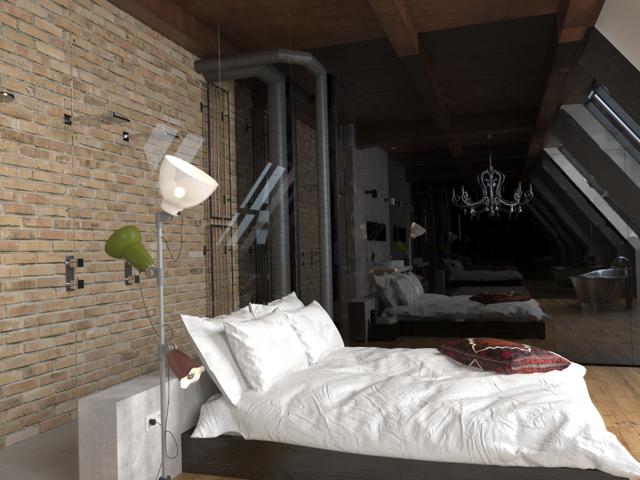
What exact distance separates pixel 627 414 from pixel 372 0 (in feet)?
11.7

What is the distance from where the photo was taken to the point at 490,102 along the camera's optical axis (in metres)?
5.51

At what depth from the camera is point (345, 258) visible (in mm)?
5956

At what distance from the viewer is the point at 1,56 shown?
134 inches

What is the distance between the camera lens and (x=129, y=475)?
2493 millimetres

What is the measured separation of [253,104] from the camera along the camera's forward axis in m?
4.38

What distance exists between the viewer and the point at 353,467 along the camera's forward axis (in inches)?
102

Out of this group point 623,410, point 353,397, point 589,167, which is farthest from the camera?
point 589,167

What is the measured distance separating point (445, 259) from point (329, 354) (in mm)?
2228

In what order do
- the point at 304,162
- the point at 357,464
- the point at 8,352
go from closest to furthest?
1. the point at 357,464
2. the point at 8,352
3. the point at 304,162

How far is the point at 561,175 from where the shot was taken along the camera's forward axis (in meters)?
5.30

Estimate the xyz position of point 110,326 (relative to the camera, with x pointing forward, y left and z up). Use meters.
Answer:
(2.71, 1.02, -0.42)

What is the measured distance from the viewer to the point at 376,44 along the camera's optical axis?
231 inches

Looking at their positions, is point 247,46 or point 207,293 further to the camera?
point 247,46

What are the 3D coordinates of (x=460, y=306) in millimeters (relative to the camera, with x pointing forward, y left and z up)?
(5573, -1417, -669)

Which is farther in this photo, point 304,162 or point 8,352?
point 304,162

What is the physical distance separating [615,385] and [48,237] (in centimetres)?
439

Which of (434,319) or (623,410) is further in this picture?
(434,319)

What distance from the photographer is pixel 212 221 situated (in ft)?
12.1

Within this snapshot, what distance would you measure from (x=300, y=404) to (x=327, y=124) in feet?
12.1

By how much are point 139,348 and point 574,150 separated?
4.34 meters

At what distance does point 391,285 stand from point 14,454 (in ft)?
12.1

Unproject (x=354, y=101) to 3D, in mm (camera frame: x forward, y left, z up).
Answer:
(5944, -365, 1485)
